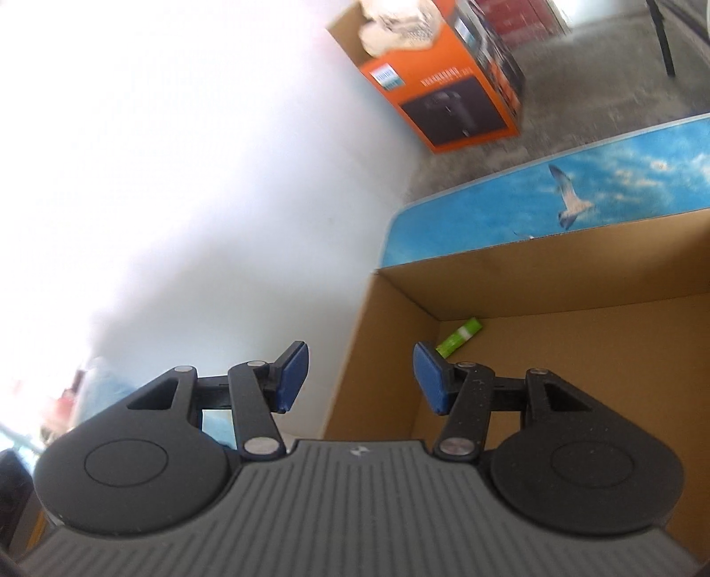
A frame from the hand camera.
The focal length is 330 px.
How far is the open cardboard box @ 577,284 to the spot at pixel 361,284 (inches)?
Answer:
Around 36.5 in
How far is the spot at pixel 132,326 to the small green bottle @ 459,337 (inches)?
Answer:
Around 28.5 in
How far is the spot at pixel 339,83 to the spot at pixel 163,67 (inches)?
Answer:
Around 27.1 in
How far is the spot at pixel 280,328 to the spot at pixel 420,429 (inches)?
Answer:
Around 26.7 in
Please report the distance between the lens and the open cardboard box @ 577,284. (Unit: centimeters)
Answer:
Around 24.9 cm
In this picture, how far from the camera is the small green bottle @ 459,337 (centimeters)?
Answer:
Around 33.9 cm
